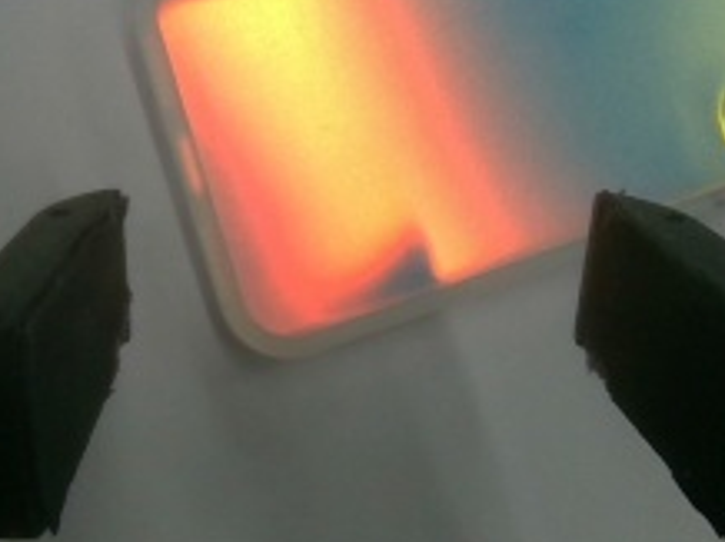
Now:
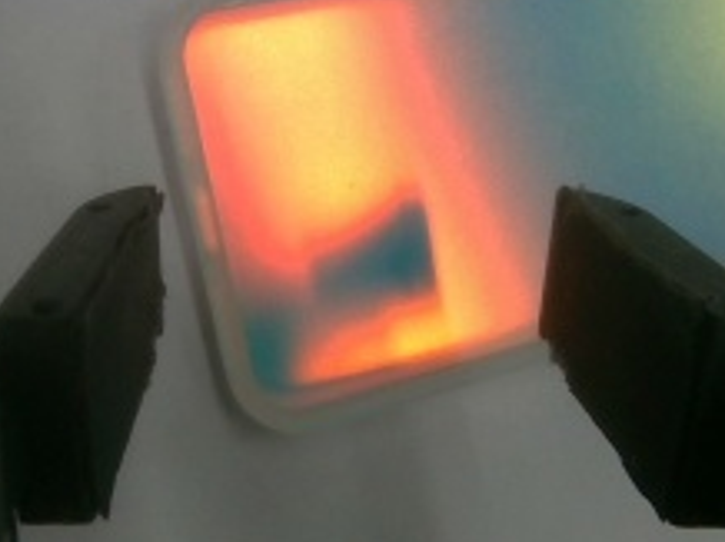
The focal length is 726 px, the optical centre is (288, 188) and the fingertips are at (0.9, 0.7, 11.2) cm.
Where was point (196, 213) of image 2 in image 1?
[181, 162]
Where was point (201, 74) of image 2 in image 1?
[176, 37]
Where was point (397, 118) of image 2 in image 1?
[365, 64]
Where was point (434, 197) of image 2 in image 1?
[409, 136]
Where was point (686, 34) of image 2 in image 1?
out of view
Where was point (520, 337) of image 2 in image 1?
[513, 260]
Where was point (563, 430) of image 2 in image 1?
[568, 347]
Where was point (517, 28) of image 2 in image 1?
out of view
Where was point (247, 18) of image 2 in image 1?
out of view
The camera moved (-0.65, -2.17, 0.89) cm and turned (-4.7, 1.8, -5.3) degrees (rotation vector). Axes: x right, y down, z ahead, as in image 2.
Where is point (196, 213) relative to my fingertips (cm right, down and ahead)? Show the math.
Same point in image 1: (181, 162)
Lens distortion: small
Corrected for the turn = (181, 162) rotated by (4.7, -1.8, 5.3) degrees = (162, 91)
Parallax in y = 91 − 213 = -122 px
Pixels from centre = 91 − 188 = -97 px
Depth = (focal length × move down − pixels from centre × move ahead) ÷ parallax = (726 × (-2.17) − (-97) × 0.89) ÷ (-122) = (-1575.42 − (-86.33)) ÷ (-122) = -1489.09 ÷ (-122) = 12.2 cm
Right of the camera = (x − centre x) × depth ÷ focal length = (196 − 288) × 12.2 ÷ 726 = -1.5 cm
Down from the camera = (y − centre y) × depth ÷ focal length = (213 − 188) × 12.2 ÷ 726 = 0.4 cm
From the fingertips = (right, down, depth) − fingertips = (-1.5, 0.4, 12.2) − (0.9, 0.7, 11.2) = (-2.4, -0.3, 1.0) cm
Between the fingers? maybe
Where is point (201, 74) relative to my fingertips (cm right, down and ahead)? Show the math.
Same point in image 1: (176, 37)
Lens distortion: small
Corrected for the turn = (176, 37) rotated by (4.7, -1.8, 5.3) degrees = (168, -38)
Parallax in y = -38 − 74 = -112 px
Pixels from centre = -38 − 188 = -226 px
Depth = (focal length × move down − pixels from centre × move ahead) ÷ parallax = (726 × (-2.17) − (-226) × 0.89) ÷ (-112) = (-1575.42 − (-201.14)) ÷ (-112) = -1374.28 ÷ (-112) = 12.3 cm
Right of the camera = (x − centre x) × depth ÷ focal length = (201 − 288) × 12.3 ÷ 726 = -1.5 cm
Down from the camera = (y − centre y) × depth ÷ focal length = (74 − 188) × 12.3 ÷ 726 = -1.9 cm
From the fingertips = (right, down, depth) − fingertips = (-1.5, -1.9, 12.3) − (0.9, 0.7, 11.2) = (-2.4, -2.6, 1.1) cm
Between the fingers? no
